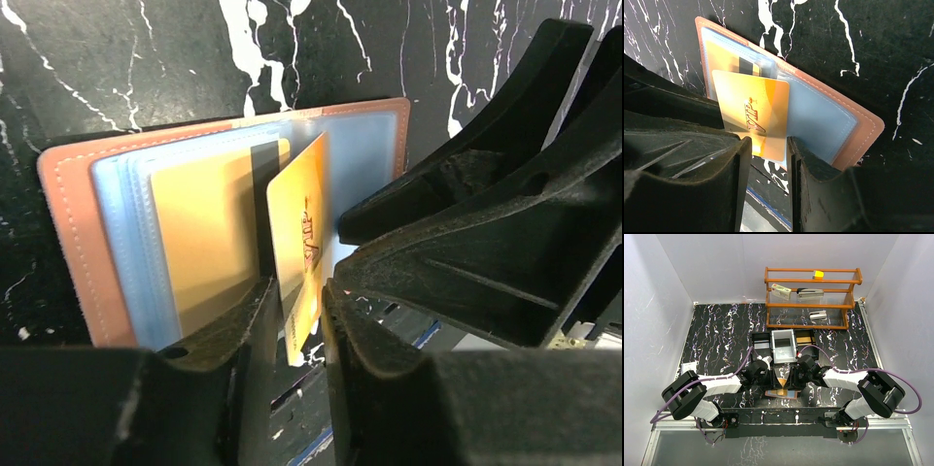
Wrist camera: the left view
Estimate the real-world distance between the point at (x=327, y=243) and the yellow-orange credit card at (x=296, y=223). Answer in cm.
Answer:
about 3.3 centimeters
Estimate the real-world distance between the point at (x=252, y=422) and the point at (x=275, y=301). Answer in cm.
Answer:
about 5.7 centimeters
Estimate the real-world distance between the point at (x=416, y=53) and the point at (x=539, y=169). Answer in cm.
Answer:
about 10.4 centimeters
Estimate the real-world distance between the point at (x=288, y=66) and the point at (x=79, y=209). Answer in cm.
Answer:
about 8.7 centimeters
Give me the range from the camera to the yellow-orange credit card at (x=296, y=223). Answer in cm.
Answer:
about 14.5 centimeters
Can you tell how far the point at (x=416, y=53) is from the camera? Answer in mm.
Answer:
about 187 millimeters
